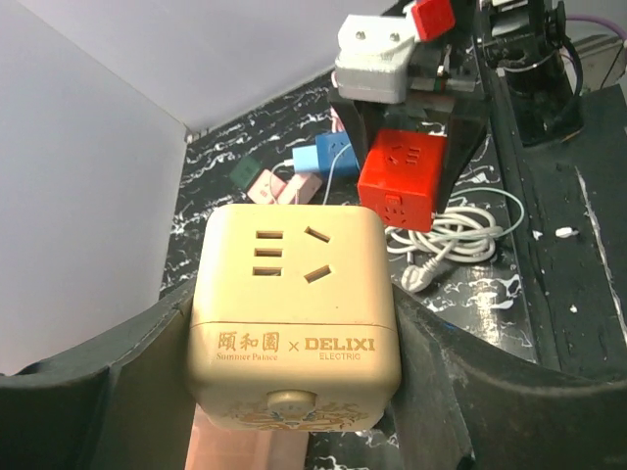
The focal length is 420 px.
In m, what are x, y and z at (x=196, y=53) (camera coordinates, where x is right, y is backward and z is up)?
(-0.254, -0.909, 0.393)

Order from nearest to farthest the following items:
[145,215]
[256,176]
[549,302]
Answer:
[549,302] < [256,176] < [145,215]

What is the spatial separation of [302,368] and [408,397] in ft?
0.097

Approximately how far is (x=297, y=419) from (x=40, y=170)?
847 millimetres

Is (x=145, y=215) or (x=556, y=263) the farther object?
(x=145, y=215)

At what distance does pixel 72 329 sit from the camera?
2.460ft

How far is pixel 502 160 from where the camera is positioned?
1.894 feet

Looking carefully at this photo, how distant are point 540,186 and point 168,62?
79.3cm

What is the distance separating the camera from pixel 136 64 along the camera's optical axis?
93.8 cm

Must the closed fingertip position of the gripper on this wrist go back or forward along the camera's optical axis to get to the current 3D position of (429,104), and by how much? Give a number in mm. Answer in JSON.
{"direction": "forward", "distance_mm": 145}

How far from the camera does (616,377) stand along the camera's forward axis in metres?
0.420

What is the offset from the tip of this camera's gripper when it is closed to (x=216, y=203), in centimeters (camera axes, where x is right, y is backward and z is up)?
(-20.4, -76.4, 8.8)

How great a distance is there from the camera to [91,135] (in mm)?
877

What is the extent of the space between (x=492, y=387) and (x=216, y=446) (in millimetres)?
447

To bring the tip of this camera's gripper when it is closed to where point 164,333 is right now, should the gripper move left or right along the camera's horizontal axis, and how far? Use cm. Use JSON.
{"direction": "left", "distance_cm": 2.7}

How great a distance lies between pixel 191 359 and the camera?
0.103 m

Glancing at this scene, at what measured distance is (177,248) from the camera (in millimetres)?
930

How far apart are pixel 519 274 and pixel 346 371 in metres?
0.472

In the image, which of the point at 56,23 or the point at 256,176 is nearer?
the point at 256,176

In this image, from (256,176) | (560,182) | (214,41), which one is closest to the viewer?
(560,182)

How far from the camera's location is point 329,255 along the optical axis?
12.0 cm

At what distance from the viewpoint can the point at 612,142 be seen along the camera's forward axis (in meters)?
0.504

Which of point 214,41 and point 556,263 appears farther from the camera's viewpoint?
point 214,41

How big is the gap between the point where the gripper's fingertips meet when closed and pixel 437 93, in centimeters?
19.5

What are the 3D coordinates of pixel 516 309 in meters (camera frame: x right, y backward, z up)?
(0.235, -0.494, -0.087)

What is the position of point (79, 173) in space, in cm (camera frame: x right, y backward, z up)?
(-47.1, -83.5, 12.3)

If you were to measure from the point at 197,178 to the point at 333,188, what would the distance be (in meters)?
0.412
